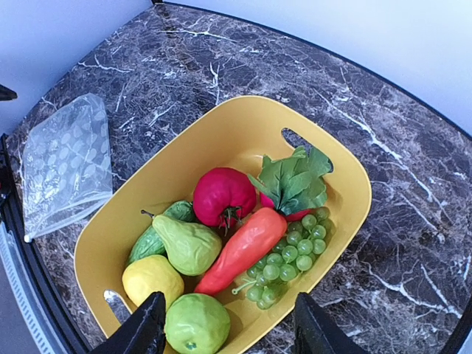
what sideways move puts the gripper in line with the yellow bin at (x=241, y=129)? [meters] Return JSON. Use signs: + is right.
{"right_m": 0.015}
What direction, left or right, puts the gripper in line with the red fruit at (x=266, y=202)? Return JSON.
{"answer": "right"}
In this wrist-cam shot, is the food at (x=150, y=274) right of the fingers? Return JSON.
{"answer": false}
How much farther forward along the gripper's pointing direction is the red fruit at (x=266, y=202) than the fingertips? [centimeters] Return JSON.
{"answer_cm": 19.5}
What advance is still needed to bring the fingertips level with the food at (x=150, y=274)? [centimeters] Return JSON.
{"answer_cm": 13.0}
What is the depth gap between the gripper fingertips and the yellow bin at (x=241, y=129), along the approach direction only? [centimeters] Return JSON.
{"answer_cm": 26.7}
